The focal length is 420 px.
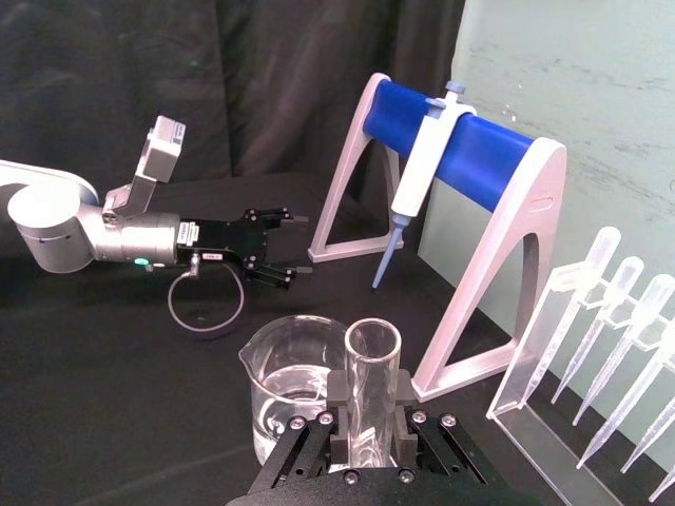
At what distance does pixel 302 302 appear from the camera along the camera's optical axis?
0.562 m

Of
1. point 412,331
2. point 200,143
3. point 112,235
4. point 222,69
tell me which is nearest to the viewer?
point 112,235

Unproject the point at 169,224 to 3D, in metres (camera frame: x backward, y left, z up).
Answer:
(-0.440, 0.178, 0.032)

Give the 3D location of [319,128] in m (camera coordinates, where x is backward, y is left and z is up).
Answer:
(-0.901, 0.038, 0.273)

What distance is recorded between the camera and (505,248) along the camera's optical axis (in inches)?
14.15

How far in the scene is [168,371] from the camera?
44.3cm

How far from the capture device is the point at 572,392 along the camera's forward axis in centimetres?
46.8

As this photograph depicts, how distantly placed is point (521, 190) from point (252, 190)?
0.608 m

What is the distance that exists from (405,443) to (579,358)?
0.273 m

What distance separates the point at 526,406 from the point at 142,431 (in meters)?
0.385

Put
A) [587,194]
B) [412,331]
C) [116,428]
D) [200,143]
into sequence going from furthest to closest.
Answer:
[200,143], [587,194], [412,331], [116,428]

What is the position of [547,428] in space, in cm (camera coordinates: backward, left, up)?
(-41.6, -21.4, -17.7)

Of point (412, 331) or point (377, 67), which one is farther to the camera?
point (377, 67)

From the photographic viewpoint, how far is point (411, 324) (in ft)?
1.799

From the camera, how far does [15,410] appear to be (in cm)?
38.9

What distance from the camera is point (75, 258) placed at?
1.414 feet

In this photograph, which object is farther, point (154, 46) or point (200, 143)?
point (200, 143)

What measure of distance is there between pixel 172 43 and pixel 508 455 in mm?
782

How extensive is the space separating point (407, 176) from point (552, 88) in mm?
478

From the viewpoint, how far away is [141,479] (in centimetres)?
34.7

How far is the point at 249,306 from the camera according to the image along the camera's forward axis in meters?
0.544

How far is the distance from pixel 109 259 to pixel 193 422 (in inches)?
7.44

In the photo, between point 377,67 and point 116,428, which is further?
point 377,67
